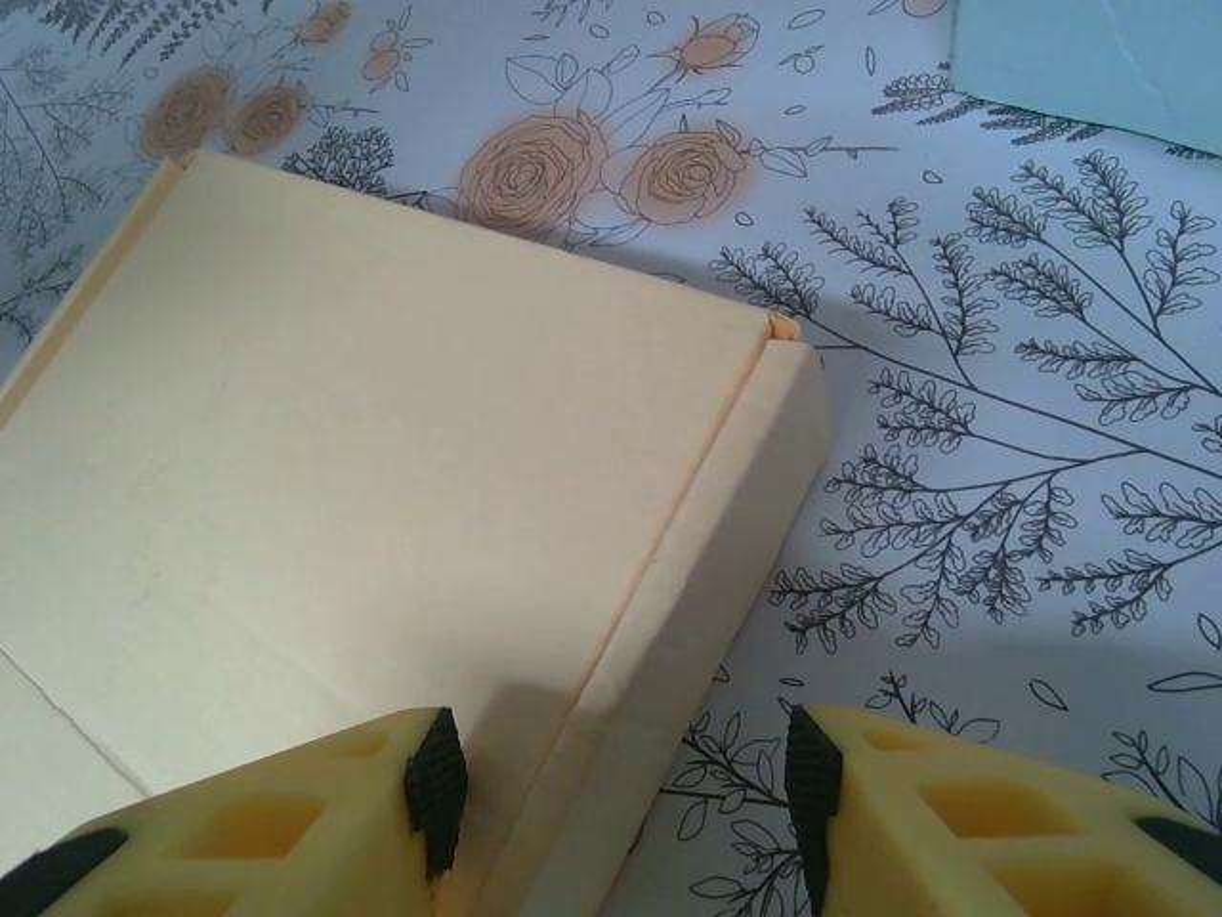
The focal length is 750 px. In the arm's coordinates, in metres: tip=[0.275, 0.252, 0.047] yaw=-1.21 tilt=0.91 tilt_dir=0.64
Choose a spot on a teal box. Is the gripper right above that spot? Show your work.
Teal box: pixel (1135, 65)
Going straight down, the gripper lands at: (639, 744)
Error right in the picture ≈ 0.088 m
Error up in the picture ≈ 0.105 m
Picture right, in the arm's axes = (cos(yaw), sin(yaw)) = (cos(-1.21), sin(-1.21)) = (0.353, -0.936)
Picture up, in the arm's axes = (-sin(yaw), cos(yaw)) = (0.936, 0.353)
Move = error right · picture right + error up · picture up = 0.088 · (0.353, -0.936) + 0.105 · (0.936, 0.353) = (0.129, -0.045) m
Target = tip + move = (0.275, 0.252) + (0.129, -0.045) = (0.404, 0.207) m
Distance to move = √(0.129² + (-0.045)²) = 0.137 m
Lined up (within 0.02 m)? 0.137 ≥ 0.02, so no
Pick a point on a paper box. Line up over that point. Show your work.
Paper box: pixel (350, 457)
Going straight down, the gripper lands at: (639, 744)
Error right in the picture ≈ -0.043 m
Error up in the picture ≈ 0.044 m
Picture right, in the arm's axes = (cos(yaw), sin(yaw)) = (cos(-1.21), sin(-1.21)) = (0.353, -0.936)
Picture up, in the arm's axes = (-sin(yaw), cos(yaw)) = (0.936, 0.353)
Move = error right · picture right + error up · picture up = -0.043 · (0.353, -0.936) + 0.044 · (0.936, 0.353) = (0.026, 0.056) m
Target = tip + move = (0.275, 0.252) + (0.026, 0.056) = (0.301, 0.308) m
Distance to move = √(0.026² + 0.056²) = 0.062 m
Lined up to begin with (within 0.02 m)? 0.062 ≥ 0.02, so no
